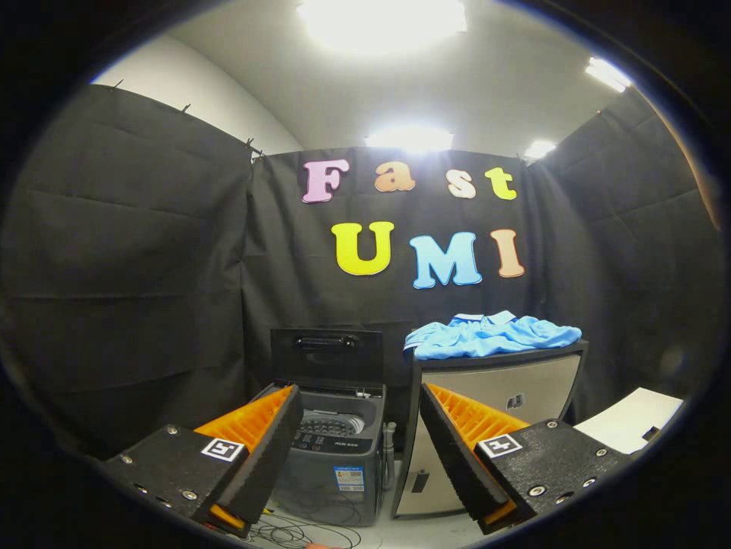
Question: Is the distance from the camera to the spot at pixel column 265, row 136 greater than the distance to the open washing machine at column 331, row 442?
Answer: Yes

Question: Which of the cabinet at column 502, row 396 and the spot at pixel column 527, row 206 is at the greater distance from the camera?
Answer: The spot at pixel column 527, row 206 is deeper.

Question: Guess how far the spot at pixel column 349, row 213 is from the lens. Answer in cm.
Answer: Approximately 131.2cm.

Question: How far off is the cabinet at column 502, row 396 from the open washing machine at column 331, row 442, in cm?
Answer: It comes to 37.3cm.

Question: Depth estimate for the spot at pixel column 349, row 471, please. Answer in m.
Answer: Estimated at 0.367m.

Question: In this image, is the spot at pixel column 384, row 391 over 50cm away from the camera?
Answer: Yes

